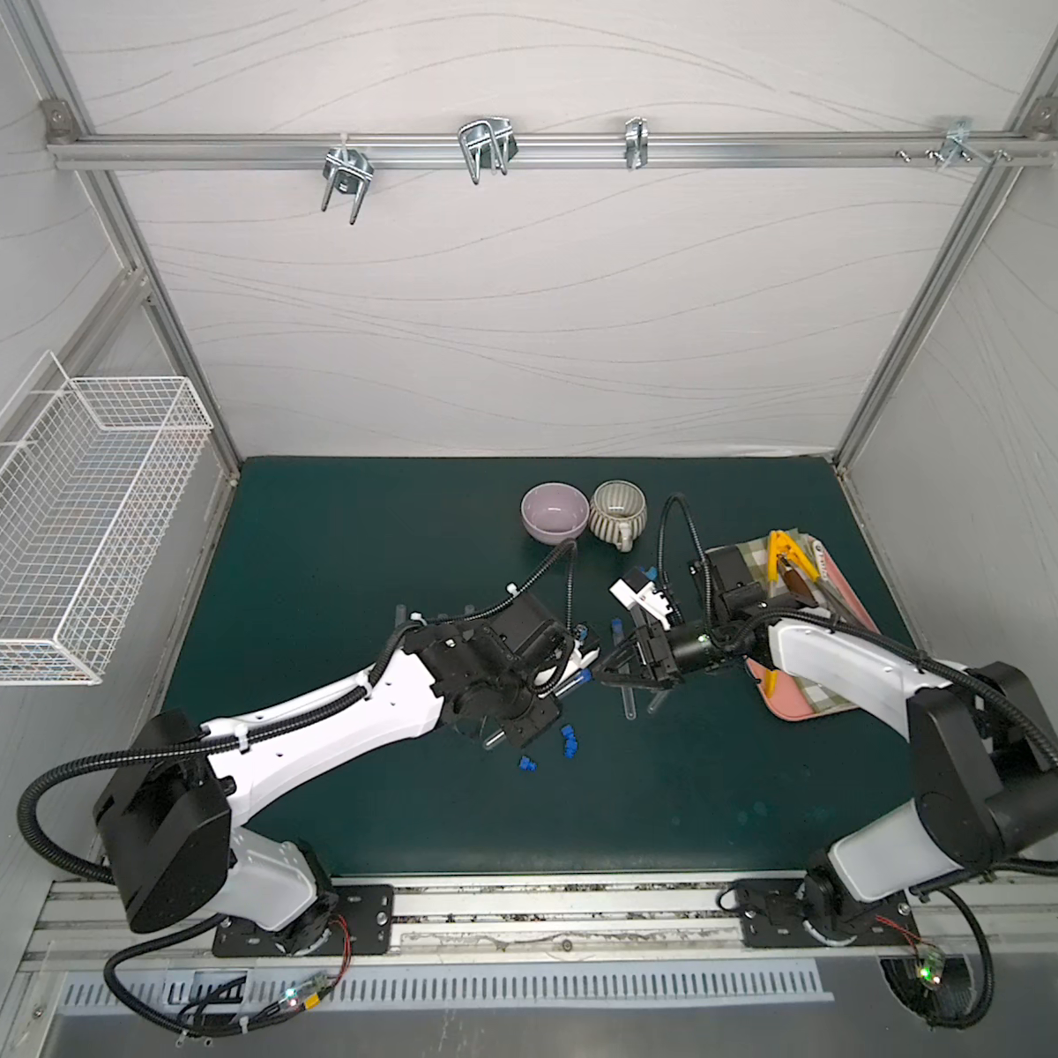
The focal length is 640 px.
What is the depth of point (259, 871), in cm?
54.0
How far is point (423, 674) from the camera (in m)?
0.543
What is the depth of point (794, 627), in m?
0.626
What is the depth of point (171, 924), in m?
0.440
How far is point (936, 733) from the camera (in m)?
0.458
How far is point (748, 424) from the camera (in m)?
1.224
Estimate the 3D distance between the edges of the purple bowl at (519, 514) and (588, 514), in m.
0.117
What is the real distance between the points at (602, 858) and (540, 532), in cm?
48.3
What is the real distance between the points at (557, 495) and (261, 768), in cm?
75.0
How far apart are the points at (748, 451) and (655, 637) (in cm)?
66.7
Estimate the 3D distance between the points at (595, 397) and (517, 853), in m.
0.760
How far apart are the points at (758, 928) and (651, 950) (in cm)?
12.7
